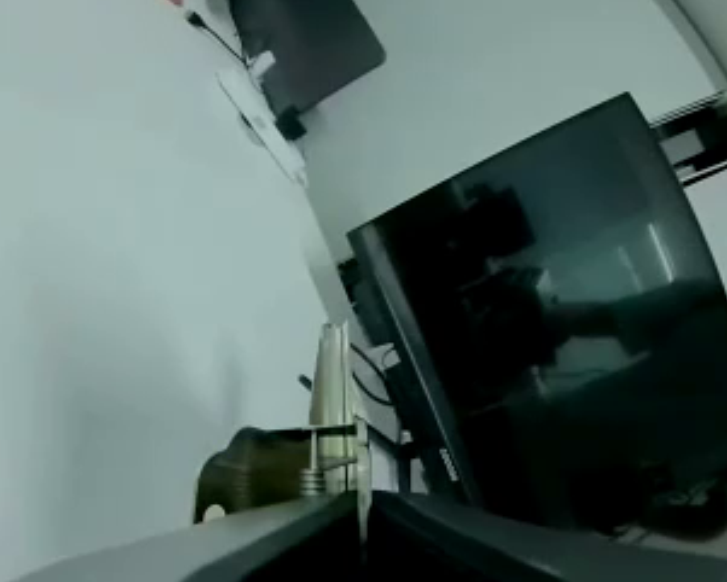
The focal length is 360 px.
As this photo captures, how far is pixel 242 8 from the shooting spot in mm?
719

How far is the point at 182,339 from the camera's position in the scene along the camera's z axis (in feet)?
0.895

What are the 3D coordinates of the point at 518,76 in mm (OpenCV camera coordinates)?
(344, -488, 729)

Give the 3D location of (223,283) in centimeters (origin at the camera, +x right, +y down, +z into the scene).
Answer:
(-14.0, -0.8, 35.3)

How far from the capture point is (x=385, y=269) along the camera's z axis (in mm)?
429

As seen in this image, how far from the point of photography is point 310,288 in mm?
527

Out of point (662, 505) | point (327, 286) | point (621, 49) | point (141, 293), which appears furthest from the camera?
point (621, 49)

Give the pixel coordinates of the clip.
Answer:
(327, 418)

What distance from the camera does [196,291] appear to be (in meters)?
0.313

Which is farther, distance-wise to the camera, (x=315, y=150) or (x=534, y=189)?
(x=315, y=150)

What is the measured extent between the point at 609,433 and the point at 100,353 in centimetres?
46.6

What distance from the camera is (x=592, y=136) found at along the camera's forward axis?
337 mm

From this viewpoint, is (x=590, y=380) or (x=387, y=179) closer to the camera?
(x=590, y=380)

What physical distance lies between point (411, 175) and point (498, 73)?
0.312m

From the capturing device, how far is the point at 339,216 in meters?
0.846

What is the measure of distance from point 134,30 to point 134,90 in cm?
13.1

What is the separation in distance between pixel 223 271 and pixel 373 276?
0.172 metres

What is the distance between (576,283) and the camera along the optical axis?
0.347 meters
